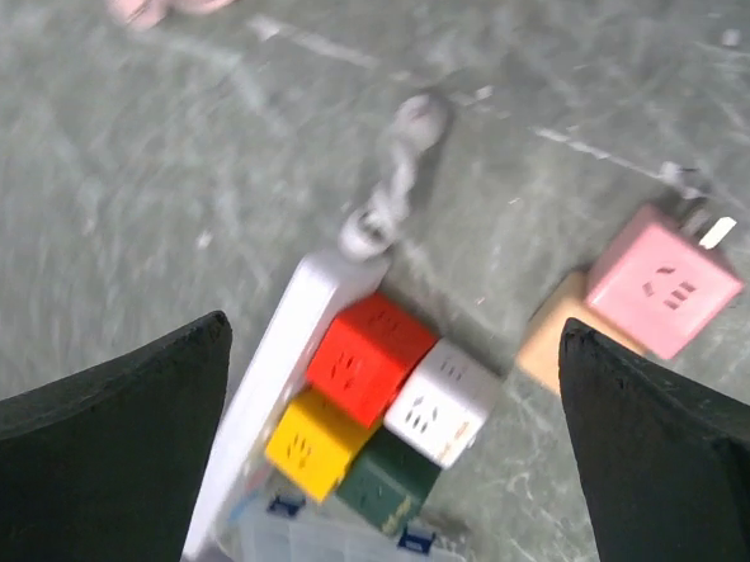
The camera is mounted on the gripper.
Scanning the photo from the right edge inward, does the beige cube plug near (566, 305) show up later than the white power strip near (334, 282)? no
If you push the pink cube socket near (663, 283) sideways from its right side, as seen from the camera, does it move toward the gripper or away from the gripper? toward the gripper
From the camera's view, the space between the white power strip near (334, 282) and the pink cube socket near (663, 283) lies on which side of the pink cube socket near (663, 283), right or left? left
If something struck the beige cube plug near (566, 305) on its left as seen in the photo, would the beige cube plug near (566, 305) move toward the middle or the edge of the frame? the edge
